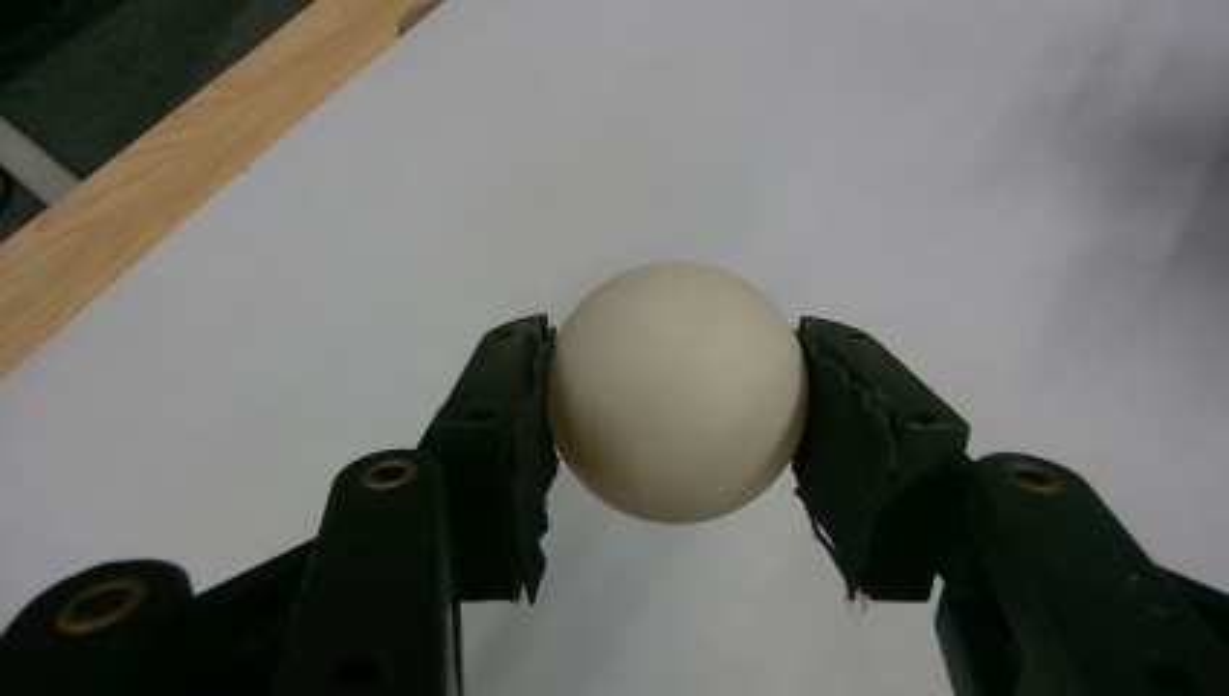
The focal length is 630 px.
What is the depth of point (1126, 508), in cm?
22.1
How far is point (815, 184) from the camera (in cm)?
29.2
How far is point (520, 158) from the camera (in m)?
0.308
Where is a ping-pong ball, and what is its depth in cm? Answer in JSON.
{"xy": [676, 378], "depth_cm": 7.5}
